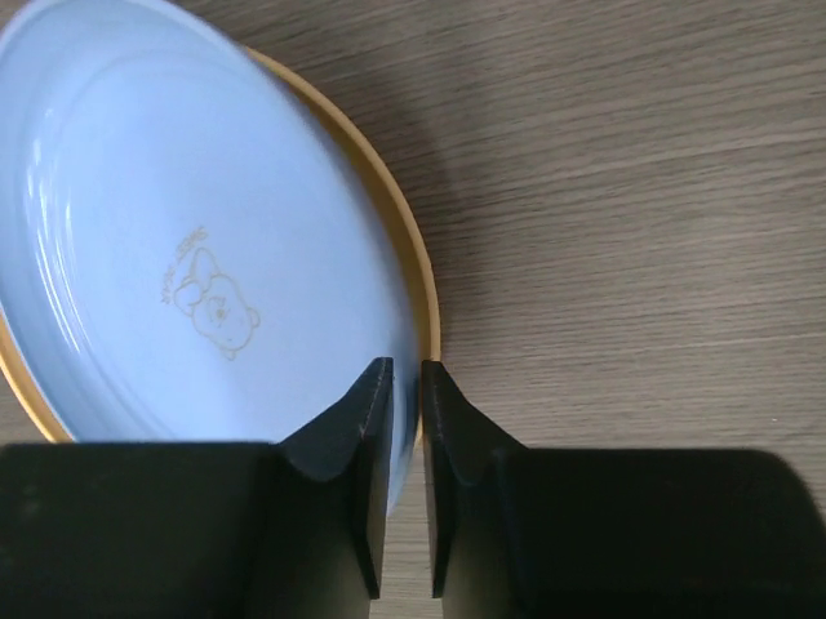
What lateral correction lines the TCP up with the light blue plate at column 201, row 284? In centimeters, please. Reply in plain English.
I need to move sideways to line up with the light blue plate at column 201, row 284, and the move is 8.0 cm to the left.
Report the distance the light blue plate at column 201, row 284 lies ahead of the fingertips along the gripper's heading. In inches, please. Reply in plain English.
The along-axis distance from the fingertips to the light blue plate at column 201, row 284 works out to 2.0 in.
